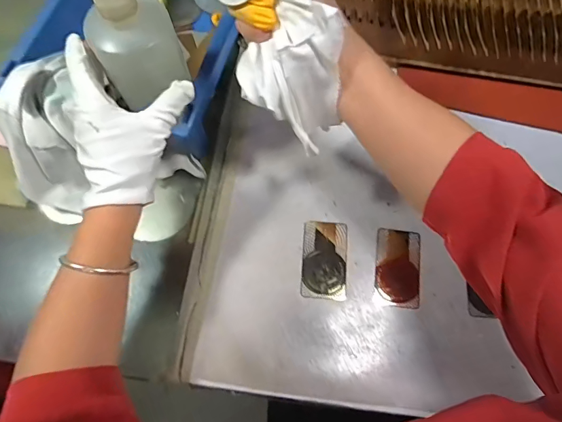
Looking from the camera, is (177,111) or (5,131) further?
(5,131)

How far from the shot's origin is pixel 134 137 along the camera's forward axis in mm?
336

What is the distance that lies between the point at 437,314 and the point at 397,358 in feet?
0.217

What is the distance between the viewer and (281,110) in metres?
0.340

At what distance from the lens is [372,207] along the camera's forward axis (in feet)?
1.525

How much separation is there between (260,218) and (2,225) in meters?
0.292

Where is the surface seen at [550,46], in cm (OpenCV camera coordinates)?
(30.9, -18.8, 44.5)

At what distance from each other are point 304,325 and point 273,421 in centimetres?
24.2

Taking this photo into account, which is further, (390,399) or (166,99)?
(390,399)

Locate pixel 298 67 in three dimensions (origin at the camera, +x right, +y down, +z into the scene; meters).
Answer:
(0.014, -0.114, 0.317)

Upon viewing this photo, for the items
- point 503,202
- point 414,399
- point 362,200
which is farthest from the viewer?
point 362,200

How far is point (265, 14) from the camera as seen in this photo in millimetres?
304

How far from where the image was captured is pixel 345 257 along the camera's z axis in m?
0.443

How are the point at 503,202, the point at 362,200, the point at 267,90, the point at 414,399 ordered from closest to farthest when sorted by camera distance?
1. the point at 503,202
2. the point at 267,90
3. the point at 414,399
4. the point at 362,200

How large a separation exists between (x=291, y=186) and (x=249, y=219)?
0.210 feet

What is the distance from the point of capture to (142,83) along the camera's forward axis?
37.5cm

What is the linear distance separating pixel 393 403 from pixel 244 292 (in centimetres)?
18.5

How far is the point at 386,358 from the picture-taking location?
15.80 inches

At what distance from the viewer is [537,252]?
0.254 metres

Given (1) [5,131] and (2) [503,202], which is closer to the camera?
(2) [503,202]

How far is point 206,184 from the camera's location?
0.476 metres

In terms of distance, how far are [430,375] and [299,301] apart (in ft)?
0.492

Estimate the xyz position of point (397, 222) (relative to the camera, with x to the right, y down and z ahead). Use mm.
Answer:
(135, 13, 456)
